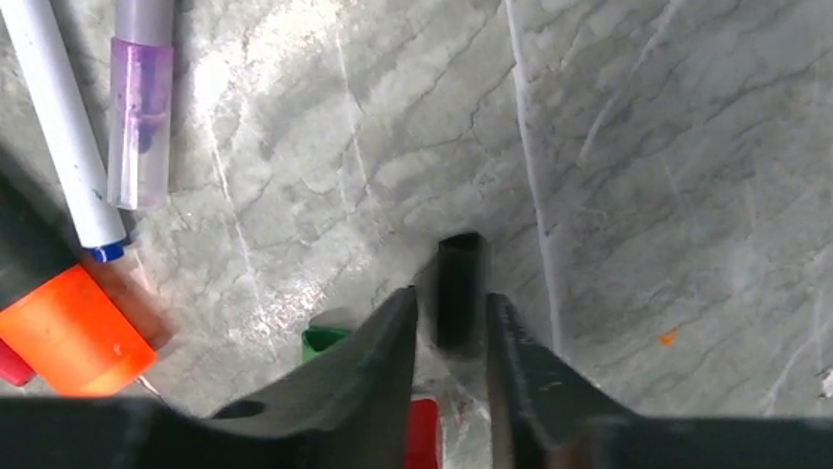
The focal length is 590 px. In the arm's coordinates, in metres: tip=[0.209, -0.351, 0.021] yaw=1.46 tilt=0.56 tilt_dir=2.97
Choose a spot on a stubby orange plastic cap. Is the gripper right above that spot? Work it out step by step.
Stubby orange plastic cap: at (64, 327)
Where the gripper would land: (452, 297)
Gap right in the picture ~ -0.097 m
Gap up in the picture ~ -0.004 m
Picture right, in the arm's axes = (cos(yaw), sin(yaw)) = (cos(1.46), sin(1.46)) = (0.111, 0.994)
Picture up, in the arm's axes = (-sin(yaw), cos(yaw)) = (-0.994, 0.111)
Move = gap right * picture right + gap up * picture up = -0.097 * (0.111, 0.994) + (-0.004) * (-0.994, 0.111) = (-0.007, -0.097) m
Goal = tip + move = (0.209, -0.351) + (-0.007, -0.097) = (0.202, -0.448) m
Length of the move = sqrt((-0.007)**2 + (-0.097)**2) = 0.097 m
Lined up (within 0.02 m)? 0.097 >= 0.02, so no
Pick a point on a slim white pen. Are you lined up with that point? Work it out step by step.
Slim white pen: at (32, 26)
Where the gripper would land: (452, 297)
Gap right in the picture ~ -0.091 m
Gap up in the picture ~ 0.067 m
Picture right, in the arm's axes = (cos(yaw), sin(yaw)) = (cos(1.46), sin(1.46)) = (0.111, 0.994)
Picture up, in the arm's axes = (-sin(yaw), cos(yaw)) = (-0.994, 0.111)
Move = gap right * picture right + gap up * picture up = -0.091 * (0.111, 0.994) + 0.067 * (-0.994, 0.111) = (-0.077, -0.083) m
Goal = tip + move = (0.209, -0.351) + (-0.077, -0.083) = (0.132, -0.434) m
Length of the move = sqrt((-0.077)**2 + (-0.083)**2) = 0.113 m
Lined up (within 0.02 m)? 0.113 >= 0.02, so no
